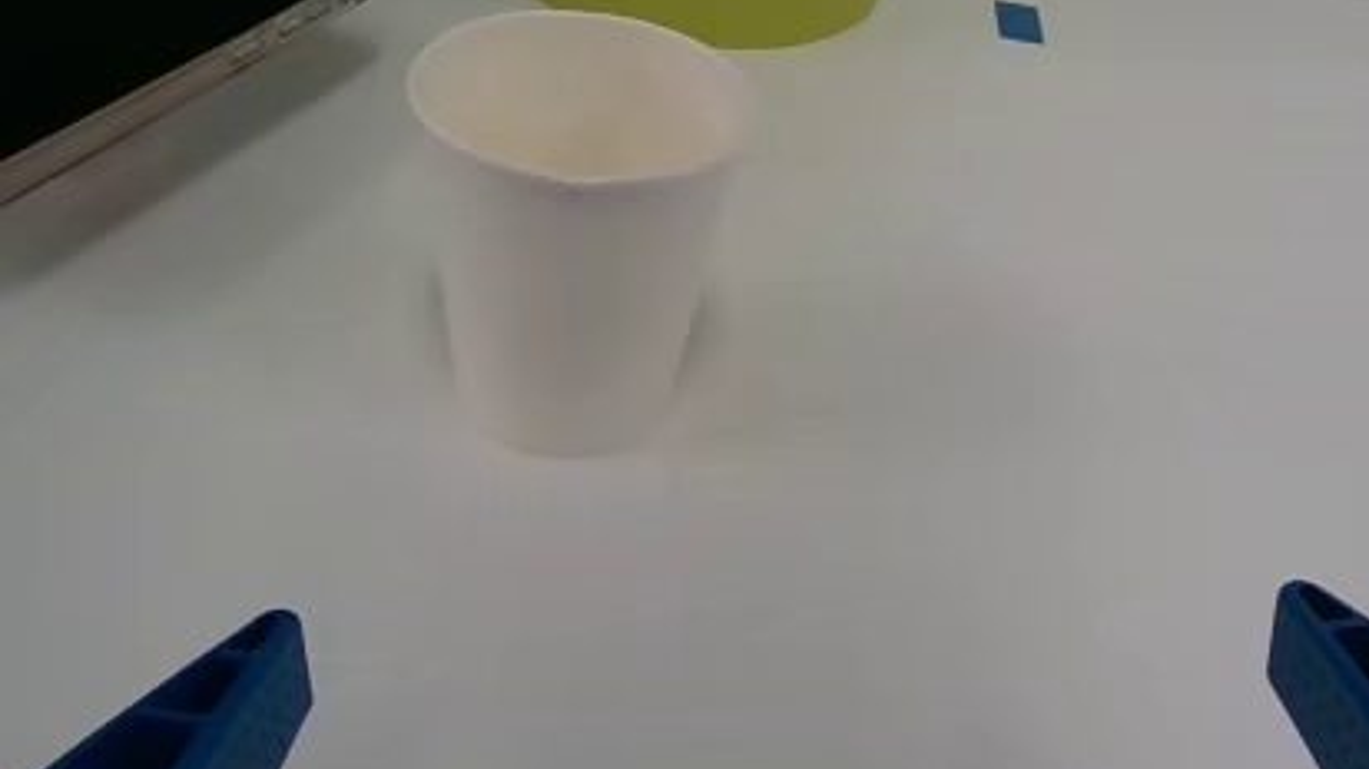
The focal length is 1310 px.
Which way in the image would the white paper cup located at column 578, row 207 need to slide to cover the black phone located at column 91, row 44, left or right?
left
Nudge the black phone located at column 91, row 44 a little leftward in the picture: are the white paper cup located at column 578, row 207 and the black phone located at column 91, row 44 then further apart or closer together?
further apart
